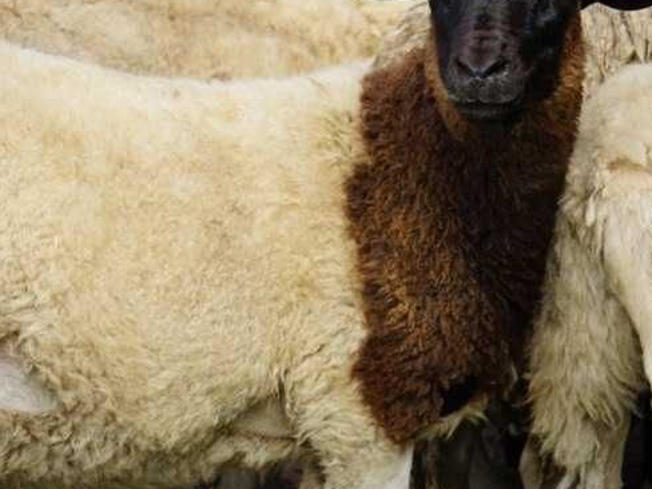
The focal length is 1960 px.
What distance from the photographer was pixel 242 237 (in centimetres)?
430

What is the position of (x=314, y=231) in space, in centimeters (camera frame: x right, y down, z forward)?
(-3, -3, 439)

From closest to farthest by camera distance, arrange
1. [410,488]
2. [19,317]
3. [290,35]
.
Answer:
[19,317], [410,488], [290,35]

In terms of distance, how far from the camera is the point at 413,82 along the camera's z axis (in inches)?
184

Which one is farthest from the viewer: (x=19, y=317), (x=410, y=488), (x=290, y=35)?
(x=290, y=35)

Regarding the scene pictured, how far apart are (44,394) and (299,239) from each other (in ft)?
2.19

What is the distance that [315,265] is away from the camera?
436 centimetres

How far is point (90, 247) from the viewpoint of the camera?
4125 mm

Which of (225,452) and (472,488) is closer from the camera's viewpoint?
(225,452)

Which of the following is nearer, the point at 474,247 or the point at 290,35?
the point at 474,247

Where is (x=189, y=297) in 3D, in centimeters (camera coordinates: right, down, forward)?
(-29, 11, 421)

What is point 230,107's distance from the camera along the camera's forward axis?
14.9ft

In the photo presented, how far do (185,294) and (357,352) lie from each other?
42cm

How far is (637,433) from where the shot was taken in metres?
6.51

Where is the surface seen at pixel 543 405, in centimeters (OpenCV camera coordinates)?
(52, 38, 470)

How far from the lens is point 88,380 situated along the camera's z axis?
162 inches

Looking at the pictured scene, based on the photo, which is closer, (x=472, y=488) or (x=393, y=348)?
(x=393, y=348)

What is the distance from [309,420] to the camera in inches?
171

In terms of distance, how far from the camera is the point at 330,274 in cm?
436

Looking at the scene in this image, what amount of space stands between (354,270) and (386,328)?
0.15 meters

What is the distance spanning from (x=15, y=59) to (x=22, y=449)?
2.84 feet

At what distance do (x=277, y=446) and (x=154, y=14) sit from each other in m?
2.18

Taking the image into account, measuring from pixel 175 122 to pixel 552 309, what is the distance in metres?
1.00
